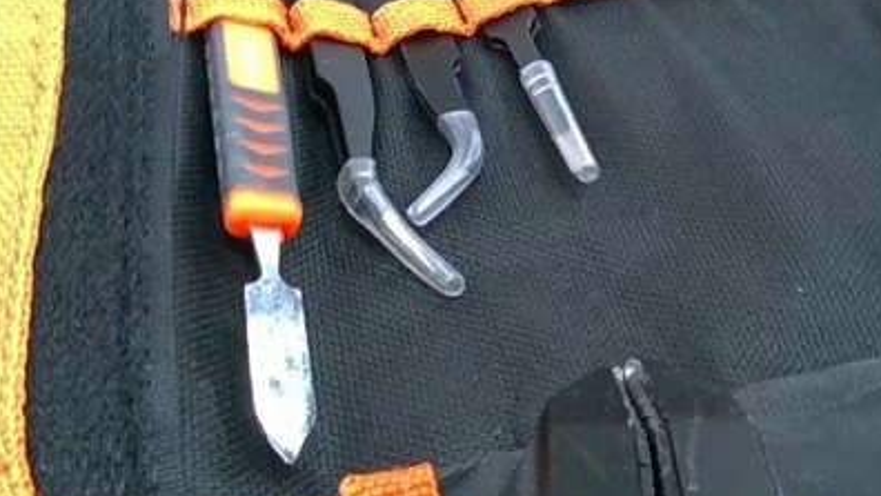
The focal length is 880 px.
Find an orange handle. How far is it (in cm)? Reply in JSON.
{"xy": [243, 54], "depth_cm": 13.6}
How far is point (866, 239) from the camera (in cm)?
12.7
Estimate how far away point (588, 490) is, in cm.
7.1
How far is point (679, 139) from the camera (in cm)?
13.5
